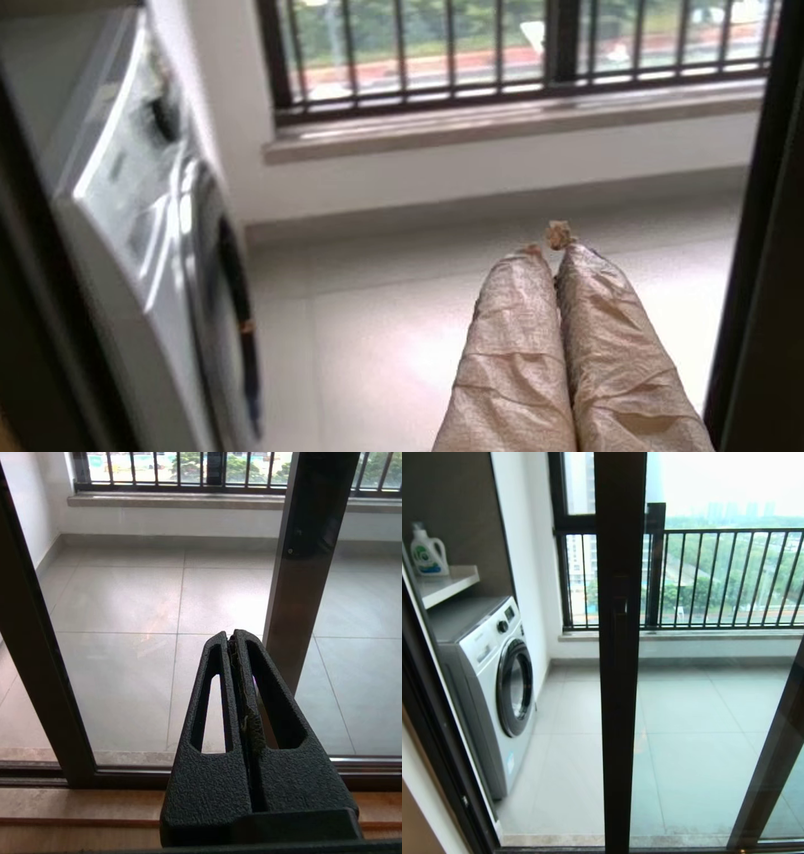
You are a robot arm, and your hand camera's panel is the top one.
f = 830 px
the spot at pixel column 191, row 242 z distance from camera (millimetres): 955
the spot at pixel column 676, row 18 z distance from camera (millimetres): 2115
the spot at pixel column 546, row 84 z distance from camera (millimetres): 2124
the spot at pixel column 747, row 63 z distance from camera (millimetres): 2161
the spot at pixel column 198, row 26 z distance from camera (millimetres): 1873
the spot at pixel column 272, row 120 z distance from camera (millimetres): 2000
